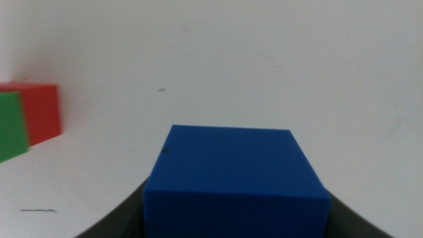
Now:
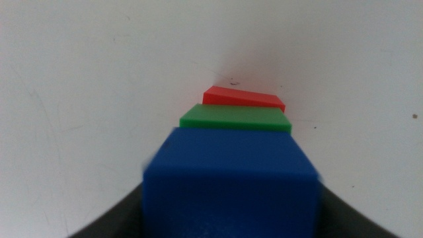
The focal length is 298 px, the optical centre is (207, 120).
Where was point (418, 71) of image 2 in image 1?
[154, 56]
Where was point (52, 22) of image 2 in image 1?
out of view
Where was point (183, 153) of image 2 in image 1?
on the gripper
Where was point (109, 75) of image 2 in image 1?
out of view
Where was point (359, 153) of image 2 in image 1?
[126, 123]
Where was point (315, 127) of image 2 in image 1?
[91, 107]
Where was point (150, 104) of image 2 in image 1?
out of view
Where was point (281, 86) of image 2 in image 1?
[60, 77]
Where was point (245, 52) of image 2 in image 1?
[29, 53]
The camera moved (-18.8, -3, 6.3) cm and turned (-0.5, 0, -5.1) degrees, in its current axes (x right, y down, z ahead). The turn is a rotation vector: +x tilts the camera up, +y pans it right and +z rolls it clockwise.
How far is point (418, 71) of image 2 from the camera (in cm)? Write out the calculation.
Same point in image 1: (154, 56)
Lens distortion: small
Without the rotation = (154, 56) rotated by (0.5, 0, 5.1) degrees = (160, 49)
Disparity in x = 160 − 418 = -258 px
Pixels from centre = 160 − 207 = -47 px
Depth = (focal length × move right − pixels from centre × move ahead) / disparity = (298 × (-18.8) − (-47) × 6.3) / (-258) = (-5602.4 − (-296.1)) / (-258) = -5306.3 / (-258) = 20.6 cm
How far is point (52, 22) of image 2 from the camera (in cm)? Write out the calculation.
Same point in image 1: out of view, so can't triangulate
Depth ≈ 22.9 cm
